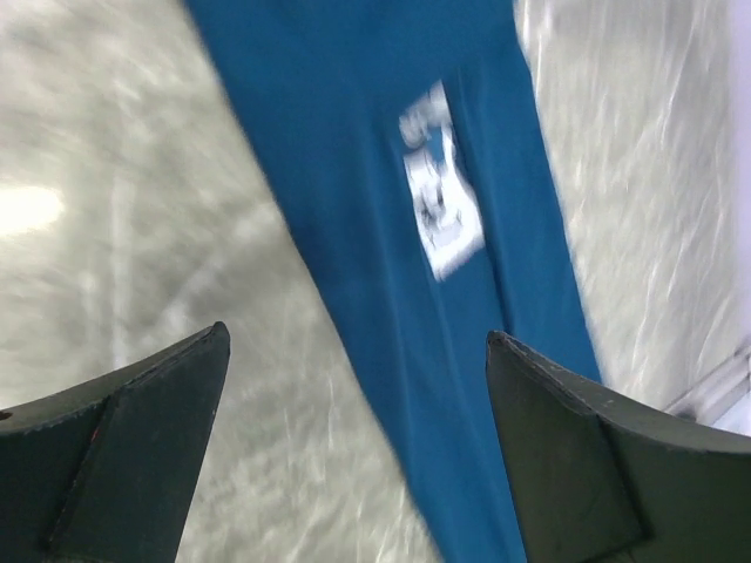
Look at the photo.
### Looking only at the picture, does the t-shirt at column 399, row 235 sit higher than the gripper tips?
yes

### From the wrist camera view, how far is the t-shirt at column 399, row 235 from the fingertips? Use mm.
approx. 169 millimeters

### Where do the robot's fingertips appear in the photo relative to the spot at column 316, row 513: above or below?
above

